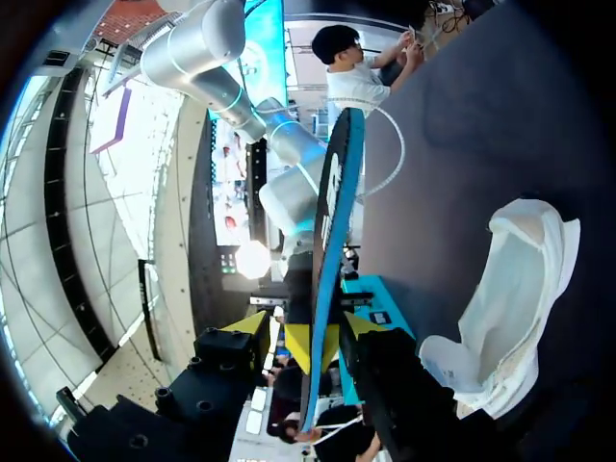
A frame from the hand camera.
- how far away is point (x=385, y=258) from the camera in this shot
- Approx. 65.6 cm
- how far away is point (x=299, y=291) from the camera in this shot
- Approx. 21.0 cm
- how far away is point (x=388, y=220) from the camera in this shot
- Approx. 63.9 cm
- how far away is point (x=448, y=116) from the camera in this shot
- Approx. 26.4 cm
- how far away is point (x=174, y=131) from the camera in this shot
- Approx. 419.2 cm
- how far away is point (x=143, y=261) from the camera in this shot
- Approx. 413.7 cm
